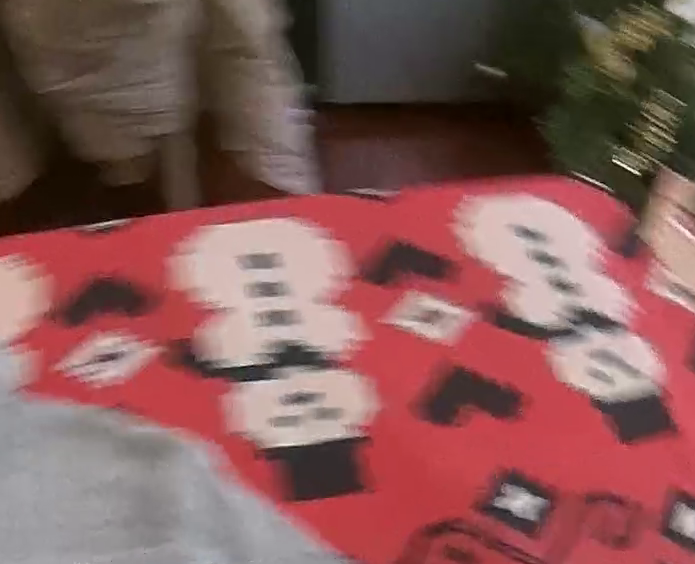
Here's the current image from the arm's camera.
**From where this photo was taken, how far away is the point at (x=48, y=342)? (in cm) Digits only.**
26.9

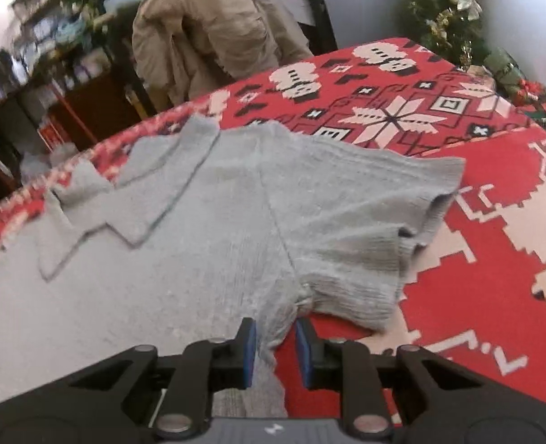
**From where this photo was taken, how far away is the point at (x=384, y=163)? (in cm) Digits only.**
23.4

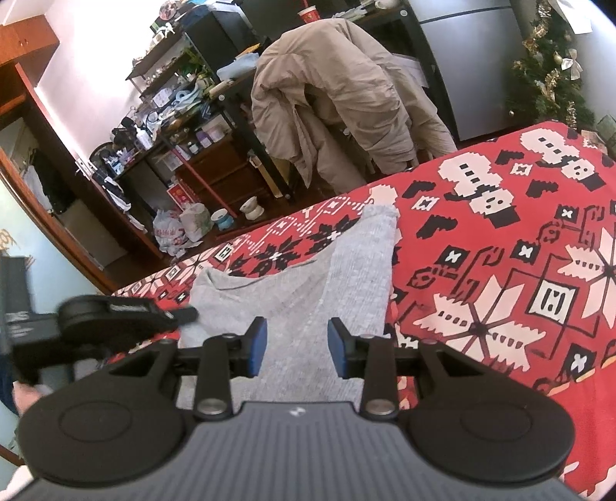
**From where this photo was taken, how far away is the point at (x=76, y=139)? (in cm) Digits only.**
189.7

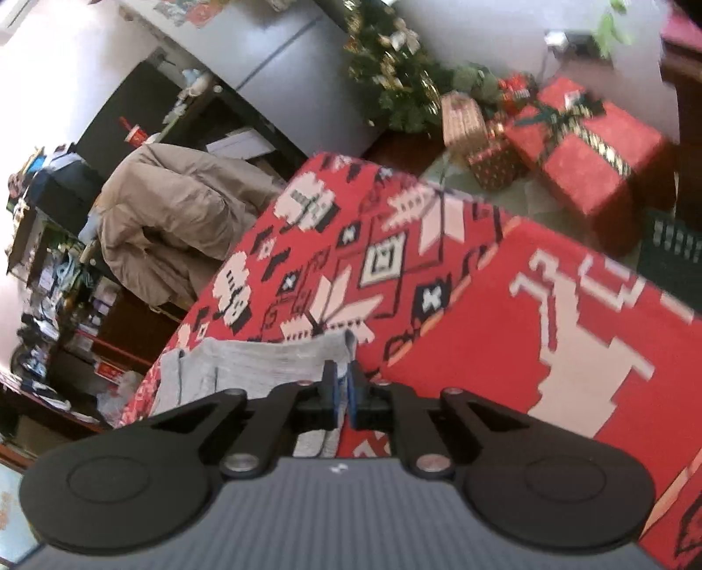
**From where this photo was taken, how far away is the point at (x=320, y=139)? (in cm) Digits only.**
125.1

